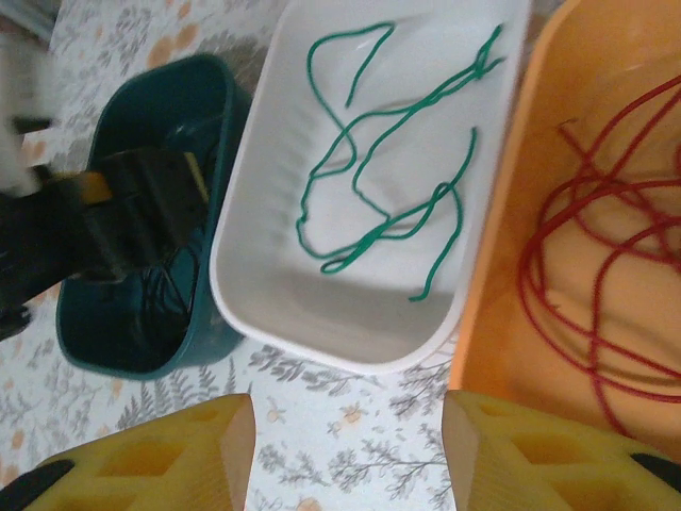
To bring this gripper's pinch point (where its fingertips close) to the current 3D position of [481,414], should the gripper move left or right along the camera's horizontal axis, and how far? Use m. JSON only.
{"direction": "right", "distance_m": 0.025}

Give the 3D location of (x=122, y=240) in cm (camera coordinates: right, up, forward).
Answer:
(-12.1, 0.8, 22.5)

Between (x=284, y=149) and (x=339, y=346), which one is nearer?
(x=339, y=346)

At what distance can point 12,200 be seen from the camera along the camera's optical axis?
202 mm

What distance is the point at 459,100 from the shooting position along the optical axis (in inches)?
10.76

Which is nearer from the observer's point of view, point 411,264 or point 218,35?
point 411,264

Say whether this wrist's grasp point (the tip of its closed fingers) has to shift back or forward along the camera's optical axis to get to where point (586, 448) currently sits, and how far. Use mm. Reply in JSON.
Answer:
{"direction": "back", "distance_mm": 28}

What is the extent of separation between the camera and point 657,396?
0.612ft

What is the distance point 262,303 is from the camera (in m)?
0.28

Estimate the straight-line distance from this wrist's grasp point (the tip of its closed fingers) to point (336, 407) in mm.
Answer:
191

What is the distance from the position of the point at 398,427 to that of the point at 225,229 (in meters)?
0.17

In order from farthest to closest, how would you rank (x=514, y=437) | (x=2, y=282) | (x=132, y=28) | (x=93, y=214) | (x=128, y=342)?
(x=132, y=28), (x=128, y=342), (x=93, y=214), (x=2, y=282), (x=514, y=437)

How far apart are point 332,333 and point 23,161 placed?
19.5cm

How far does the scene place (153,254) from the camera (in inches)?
9.34

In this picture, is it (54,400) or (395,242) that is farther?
(54,400)

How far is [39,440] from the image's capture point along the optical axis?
1.372 feet

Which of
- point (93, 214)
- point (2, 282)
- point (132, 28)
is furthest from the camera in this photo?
point (132, 28)

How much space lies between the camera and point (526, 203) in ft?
0.69

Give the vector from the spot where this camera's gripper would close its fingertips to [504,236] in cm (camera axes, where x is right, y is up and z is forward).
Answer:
(7.4, 4.4, 10.0)

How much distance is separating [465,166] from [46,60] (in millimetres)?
243

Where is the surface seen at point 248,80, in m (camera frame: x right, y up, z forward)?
(-0.088, 0.161, 0.381)

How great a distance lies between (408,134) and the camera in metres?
0.29

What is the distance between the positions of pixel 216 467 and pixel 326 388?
8.51 inches

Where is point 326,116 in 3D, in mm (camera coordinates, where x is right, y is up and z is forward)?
(-14, 107, 321)

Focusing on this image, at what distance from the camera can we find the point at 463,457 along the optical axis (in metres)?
0.08

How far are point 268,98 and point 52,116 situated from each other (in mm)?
126

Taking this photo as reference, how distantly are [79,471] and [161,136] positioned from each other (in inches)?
15.82
